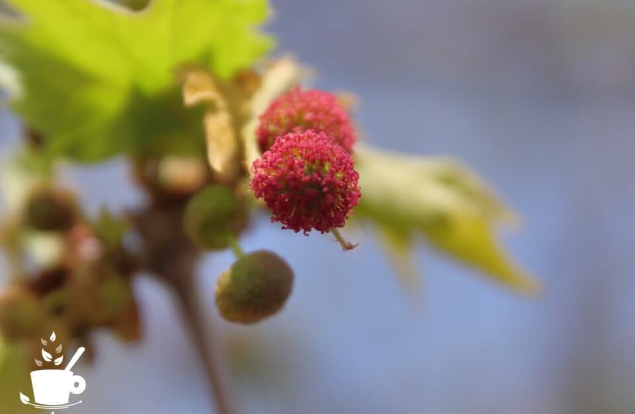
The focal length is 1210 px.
(1) will need to grip the red spherical flower head at <306, 182>, how wide is it
(Unit: centimetres) Round it. Answer in a sentence.
Solution: My estimate is 1 cm.
(2) Depth to the green seed ball at <254, 287>, please. (Unit: centimetres) Round it. Answer in a sentence.
Solution: The depth is 13 cm.
